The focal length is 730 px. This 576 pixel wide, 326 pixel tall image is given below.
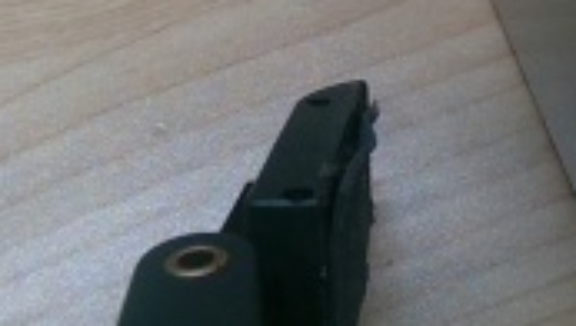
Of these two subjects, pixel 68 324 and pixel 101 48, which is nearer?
pixel 68 324

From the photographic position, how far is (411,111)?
119 mm

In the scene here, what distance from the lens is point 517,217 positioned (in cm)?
10.9

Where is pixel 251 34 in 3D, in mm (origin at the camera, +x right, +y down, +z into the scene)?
(-6, -23, 130)

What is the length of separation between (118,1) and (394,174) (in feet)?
0.199

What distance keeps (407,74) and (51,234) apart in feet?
0.199

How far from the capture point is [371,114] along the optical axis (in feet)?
0.375

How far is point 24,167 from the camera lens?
4.83 inches

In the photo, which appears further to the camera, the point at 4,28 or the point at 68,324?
the point at 4,28

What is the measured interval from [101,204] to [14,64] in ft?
0.106

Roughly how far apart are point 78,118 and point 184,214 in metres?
0.026

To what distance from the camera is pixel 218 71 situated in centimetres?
12.7

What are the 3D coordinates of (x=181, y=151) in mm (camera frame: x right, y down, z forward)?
(-16, -2, 121)

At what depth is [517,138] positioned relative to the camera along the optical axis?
115mm

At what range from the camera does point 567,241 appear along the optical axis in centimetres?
10.6

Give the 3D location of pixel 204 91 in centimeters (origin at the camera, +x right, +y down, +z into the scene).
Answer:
(-1.3, -1.2, 12.6)

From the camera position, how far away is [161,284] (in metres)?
0.068

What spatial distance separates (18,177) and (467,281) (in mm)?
71

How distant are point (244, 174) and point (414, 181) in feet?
0.088

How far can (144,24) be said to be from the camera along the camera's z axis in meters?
0.134
